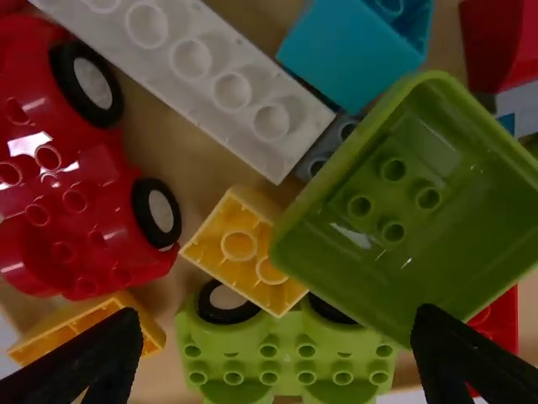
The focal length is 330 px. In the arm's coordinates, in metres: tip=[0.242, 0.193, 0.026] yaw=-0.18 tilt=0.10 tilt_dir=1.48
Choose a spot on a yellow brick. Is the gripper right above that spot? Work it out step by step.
Yellow brick: pixel (240, 243)
Where the gripper would land: (278, 279)
Error right in the image ≈ -0.014 m
Error up in the image ≈ 0.011 m
Image right, in the arm's axes = (cos(yaw), sin(yaw)) = (cos(-0.18), sin(-0.18)) = (0.984, -0.179)
Image up, in the arm's axes = (-sin(yaw), cos(yaw)) = (0.179, 0.984)
Move = error right · image right + error up · image up = -0.014 · (0.984, -0.179) + 0.011 · (0.179, 0.984) = (-0.012, 0.013) m
Target = tip + move = (0.242, 0.193) + (-0.012, 0.013) = (0.230, 0.206) m
Distance to move = √((-0.012)² + 0.013²) = 0.018 m
Lined up (within 0.02 m)? 0.018 < 0.02, so yes
